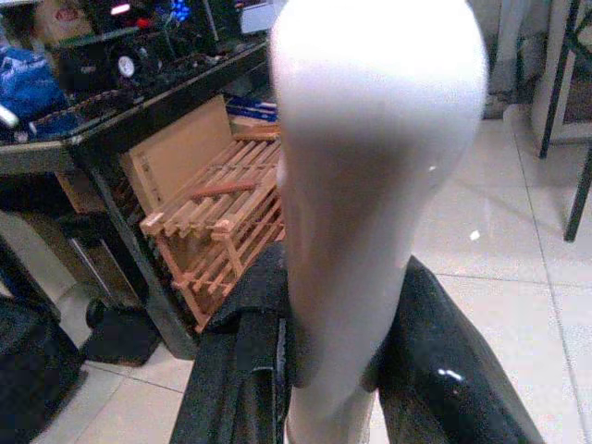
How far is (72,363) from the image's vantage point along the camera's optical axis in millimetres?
1073

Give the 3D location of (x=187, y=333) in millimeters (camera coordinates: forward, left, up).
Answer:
(1011, 299, -299)

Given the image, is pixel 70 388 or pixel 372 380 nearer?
pixel 372 380

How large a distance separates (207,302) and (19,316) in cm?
53.4

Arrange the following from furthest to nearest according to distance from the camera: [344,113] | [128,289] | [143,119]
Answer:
[128,289], [143,119], [344,113]

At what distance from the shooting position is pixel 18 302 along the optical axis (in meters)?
1.108

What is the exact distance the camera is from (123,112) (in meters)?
0.832

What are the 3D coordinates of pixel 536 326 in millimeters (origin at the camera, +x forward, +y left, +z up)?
(902, -579, -251)

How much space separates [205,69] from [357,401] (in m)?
1.123

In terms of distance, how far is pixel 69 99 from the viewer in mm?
1069

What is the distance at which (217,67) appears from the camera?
1081 millimetres

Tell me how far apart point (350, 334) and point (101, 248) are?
112.7 cm

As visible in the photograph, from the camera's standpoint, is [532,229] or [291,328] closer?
[291,328]

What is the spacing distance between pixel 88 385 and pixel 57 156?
0.691 m

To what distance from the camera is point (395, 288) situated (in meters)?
0.061

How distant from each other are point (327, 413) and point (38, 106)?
3.926 feet

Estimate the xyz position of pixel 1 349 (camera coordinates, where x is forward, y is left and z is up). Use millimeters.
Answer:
(957, 759, -324)

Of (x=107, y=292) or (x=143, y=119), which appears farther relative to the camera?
(x=107, y=292)

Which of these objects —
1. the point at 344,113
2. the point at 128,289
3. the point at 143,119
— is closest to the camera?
the point at 344,113

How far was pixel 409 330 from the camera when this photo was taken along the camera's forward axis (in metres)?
0.062

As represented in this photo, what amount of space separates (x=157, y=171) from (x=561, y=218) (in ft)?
3.949

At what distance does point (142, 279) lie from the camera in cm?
91.9

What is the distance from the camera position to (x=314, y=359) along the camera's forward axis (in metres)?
0.069
